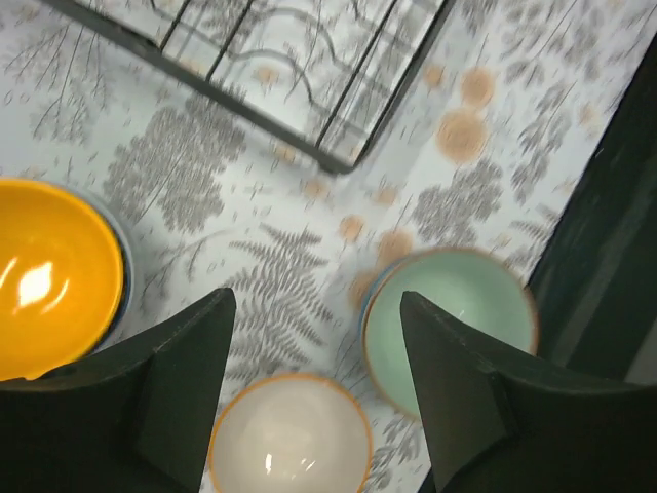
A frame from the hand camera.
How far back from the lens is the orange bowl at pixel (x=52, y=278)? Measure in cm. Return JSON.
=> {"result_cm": 24.9}
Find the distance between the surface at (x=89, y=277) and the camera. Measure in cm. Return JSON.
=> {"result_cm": 24.8}
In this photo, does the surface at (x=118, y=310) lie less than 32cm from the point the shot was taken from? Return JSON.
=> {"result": true}
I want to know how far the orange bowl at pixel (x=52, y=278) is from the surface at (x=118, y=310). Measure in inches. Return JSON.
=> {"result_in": 2.0}
